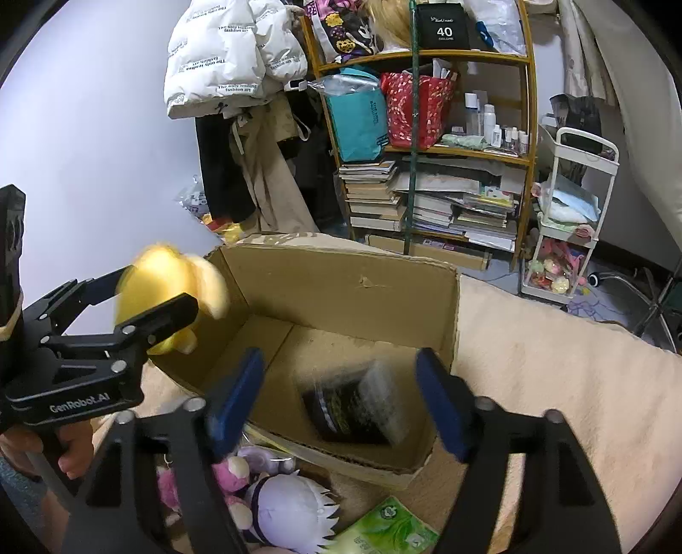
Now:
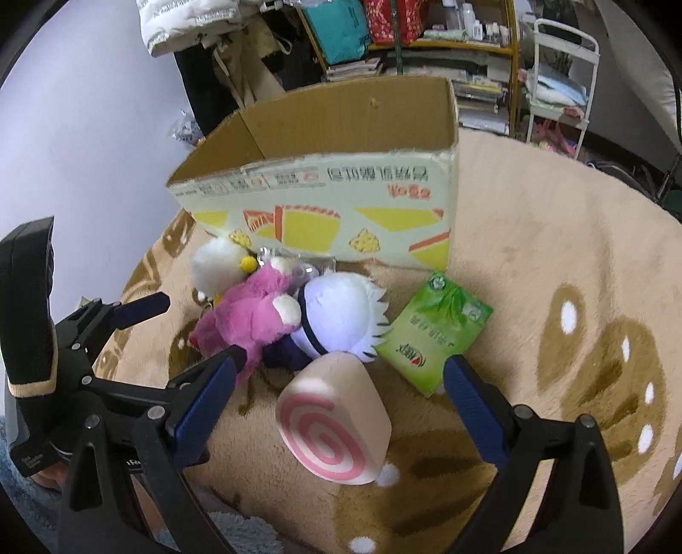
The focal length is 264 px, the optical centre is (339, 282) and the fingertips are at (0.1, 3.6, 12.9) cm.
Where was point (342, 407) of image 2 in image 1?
out of view
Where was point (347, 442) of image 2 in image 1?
out of view
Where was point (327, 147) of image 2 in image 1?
[311, 314]
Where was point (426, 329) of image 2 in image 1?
[366, 549]
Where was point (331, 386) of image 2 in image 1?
out of view
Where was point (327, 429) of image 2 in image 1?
out of view
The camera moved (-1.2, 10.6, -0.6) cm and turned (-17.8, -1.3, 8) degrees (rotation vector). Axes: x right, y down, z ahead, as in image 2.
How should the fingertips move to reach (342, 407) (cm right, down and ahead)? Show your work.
In image 1: out of view, so can't triangulate
Estimated depth ≈ 12.4 cm
Right of the camera ≈ 0.1 cm
Down from the camera ≈ 6.3 cm
From the fingertips = (right, down, depth) − fingertips = (0.1, 6.3, 12.4) − (0.1, 3.6, 12.9) = (0.0, 2.7, -0.5) cm
Is that point where the fingertips would close? no
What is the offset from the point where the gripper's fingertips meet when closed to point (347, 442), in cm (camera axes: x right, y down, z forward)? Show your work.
In image 1: out of view, so can't triangulate
Estimated depth ≈ 12.3 cm
Right of the camera ≈ 0.4 cm
Down from the camera ≈ 8.6 cm
From the fingertips = (right, down, depth) − fingertips = (0.4, 8.6, 12.3) − (0.1, 3.6, 12.9) = (0.3, 5.0, -0.6) cm
Is that point where the fingertips would close? no
